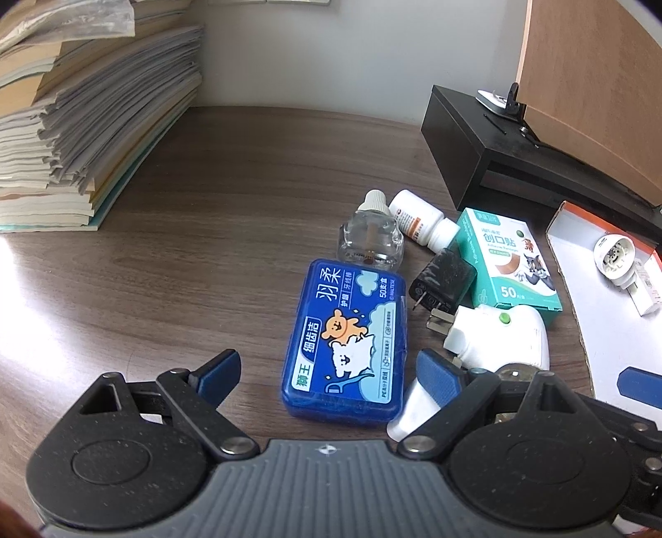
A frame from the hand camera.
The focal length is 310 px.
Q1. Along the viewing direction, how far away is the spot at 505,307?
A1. around 0.185 meters

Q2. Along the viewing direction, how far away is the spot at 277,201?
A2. around 0.263 meters

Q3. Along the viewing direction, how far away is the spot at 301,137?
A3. around 0.341 meters

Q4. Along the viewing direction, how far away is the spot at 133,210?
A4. around 0.239 meters

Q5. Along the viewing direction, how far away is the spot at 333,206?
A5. around 0.266 meters

